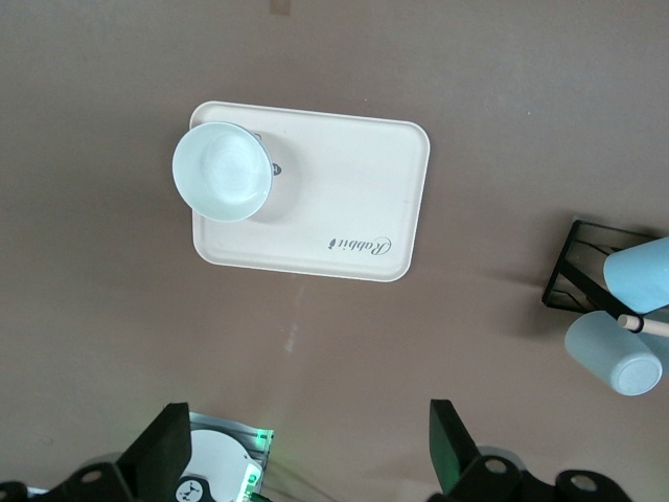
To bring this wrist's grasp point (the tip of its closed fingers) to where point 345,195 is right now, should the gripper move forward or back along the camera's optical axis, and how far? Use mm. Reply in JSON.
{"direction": "forward", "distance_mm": 382}

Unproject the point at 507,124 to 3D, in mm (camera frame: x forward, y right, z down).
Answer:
(507, 214, -164)

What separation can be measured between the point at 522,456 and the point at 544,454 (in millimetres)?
37

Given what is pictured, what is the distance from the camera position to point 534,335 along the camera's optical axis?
61.4 cm

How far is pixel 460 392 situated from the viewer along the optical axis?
0.658 m

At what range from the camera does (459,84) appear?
19.39 inches

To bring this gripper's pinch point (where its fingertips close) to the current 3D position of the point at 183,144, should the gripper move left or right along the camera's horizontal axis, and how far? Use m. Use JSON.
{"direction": "left", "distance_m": 0.173}

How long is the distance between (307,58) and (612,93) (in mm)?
373

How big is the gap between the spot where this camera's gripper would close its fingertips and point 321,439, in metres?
0.600

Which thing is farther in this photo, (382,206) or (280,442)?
(280,442)

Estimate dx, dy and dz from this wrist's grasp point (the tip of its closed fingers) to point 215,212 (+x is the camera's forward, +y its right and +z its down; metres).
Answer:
(0.351, -0.145, -0.117)

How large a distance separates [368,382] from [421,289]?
0.184 m

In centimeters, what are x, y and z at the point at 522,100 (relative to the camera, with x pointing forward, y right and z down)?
(49.6, 22.7, -19.1)

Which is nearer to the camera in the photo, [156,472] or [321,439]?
[156,472]

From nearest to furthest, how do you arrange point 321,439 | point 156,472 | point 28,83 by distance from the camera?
point 156,472 < point 28,83 < point 321,439

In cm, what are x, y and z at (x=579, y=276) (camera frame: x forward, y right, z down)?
(51.4, 30.9, 2.7)

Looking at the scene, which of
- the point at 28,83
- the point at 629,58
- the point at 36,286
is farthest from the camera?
the point at 36,286

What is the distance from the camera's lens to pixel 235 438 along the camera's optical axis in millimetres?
712

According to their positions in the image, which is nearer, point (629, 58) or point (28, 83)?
point (629, 58)

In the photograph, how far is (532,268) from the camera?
0.575 m

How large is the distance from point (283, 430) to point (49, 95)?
60.8 cm

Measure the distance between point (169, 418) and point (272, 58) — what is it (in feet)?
1.516

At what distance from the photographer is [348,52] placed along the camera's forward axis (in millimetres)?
485

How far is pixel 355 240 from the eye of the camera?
0.569m

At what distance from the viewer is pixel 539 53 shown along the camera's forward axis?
477 millimetres

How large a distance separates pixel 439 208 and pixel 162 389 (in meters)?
0.537

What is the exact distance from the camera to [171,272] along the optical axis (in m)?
0.599
